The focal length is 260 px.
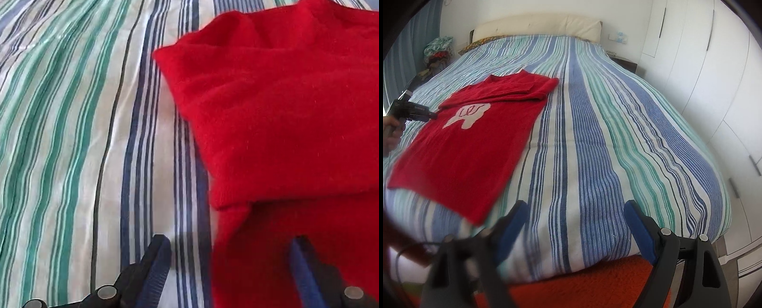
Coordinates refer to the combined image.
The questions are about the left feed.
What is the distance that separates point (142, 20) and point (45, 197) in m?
0.179

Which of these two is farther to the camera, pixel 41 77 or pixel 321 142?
pixel 41 77

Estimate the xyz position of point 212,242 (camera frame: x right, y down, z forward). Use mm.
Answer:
(10, 41, 118)

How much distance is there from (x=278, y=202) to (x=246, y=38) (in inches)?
5.28

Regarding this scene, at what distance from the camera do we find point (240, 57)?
0.591 ft

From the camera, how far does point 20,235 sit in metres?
0.123

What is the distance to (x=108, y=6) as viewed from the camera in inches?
9.99

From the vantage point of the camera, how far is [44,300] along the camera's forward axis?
104mm

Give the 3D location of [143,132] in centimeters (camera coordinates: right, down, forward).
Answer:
(-2.8, -1.3, 15.7)

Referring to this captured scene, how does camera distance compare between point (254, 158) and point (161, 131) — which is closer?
point (254, 158)

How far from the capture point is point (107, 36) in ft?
0.713

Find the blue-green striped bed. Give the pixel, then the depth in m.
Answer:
(38, 102), 0.178 m

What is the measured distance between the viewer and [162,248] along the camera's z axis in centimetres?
10.6

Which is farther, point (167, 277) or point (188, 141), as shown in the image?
point (188, 141)

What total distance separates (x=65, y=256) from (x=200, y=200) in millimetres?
76

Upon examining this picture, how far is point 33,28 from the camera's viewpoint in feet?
0.819

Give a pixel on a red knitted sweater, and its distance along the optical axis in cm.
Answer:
[340, 110], 14.6 cm

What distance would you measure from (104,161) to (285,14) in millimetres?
207

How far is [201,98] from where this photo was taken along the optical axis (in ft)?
0.510
